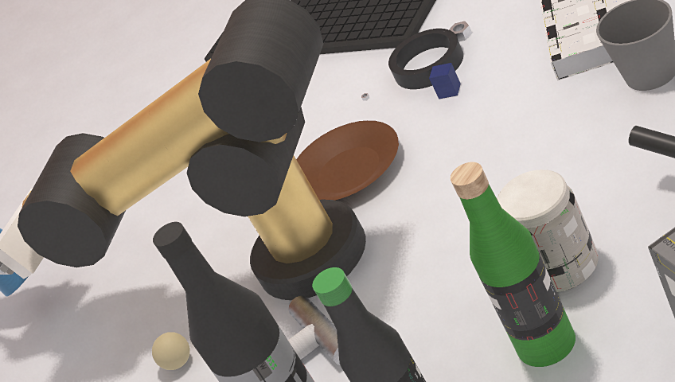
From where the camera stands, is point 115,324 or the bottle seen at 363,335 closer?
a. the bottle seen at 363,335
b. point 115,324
a.
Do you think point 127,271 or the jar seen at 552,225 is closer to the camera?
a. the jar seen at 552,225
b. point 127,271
a.
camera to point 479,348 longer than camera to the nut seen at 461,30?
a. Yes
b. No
b.
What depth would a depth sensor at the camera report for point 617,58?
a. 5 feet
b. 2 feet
a.
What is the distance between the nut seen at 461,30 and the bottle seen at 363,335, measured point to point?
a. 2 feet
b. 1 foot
a.
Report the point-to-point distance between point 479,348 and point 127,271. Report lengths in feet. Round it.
2 feet
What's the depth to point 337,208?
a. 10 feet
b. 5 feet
b.
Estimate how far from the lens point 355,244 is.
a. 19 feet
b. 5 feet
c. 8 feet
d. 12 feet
b.
